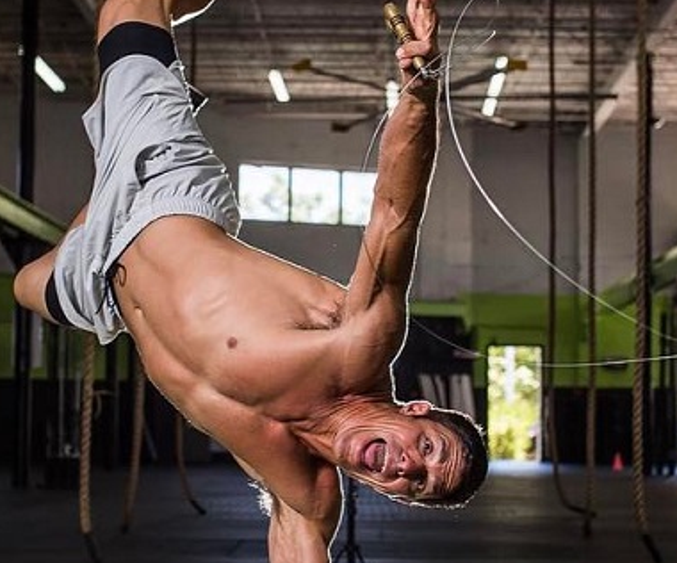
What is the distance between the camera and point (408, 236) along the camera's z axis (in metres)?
2.32

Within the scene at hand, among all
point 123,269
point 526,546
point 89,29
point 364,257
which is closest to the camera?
point 364,257

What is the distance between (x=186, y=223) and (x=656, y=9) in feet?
47.7

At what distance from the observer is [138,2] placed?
3245 mm

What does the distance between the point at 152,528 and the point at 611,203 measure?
13719 mm

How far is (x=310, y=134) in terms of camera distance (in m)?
20.1

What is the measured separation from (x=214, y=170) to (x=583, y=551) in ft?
17.4

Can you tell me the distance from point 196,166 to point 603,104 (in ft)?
59.2

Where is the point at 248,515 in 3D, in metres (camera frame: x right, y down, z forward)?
(-0.65, 1.69, 10.00)

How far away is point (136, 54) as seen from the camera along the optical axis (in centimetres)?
316

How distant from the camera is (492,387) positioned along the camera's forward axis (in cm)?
2052

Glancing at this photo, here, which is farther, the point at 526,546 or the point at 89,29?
the point at 89,29

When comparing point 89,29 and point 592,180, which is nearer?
point 592,180

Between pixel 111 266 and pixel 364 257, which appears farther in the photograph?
pixel 111 266

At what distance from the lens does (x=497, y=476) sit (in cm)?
1566

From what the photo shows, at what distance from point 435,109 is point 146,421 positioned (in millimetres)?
15817

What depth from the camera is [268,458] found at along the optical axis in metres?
2.66

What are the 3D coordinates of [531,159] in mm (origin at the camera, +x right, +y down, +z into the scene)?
(2960, -1870, 21311)

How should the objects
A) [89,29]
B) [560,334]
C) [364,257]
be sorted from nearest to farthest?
[364,257] → [89,29] → [560,334]

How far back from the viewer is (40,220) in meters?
11.9

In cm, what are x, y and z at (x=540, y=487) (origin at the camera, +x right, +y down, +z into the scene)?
(202, 206, 1394)

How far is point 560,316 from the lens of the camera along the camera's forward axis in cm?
2139

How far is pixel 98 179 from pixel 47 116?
17.2 meters
